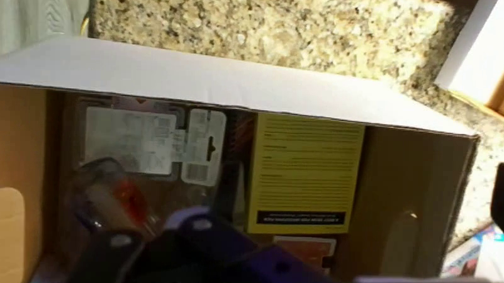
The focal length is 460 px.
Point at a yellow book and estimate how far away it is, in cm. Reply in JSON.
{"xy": [305, 161], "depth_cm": 56.7}
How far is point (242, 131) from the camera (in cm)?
56.8
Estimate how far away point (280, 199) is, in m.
0.577
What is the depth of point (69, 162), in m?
0.540
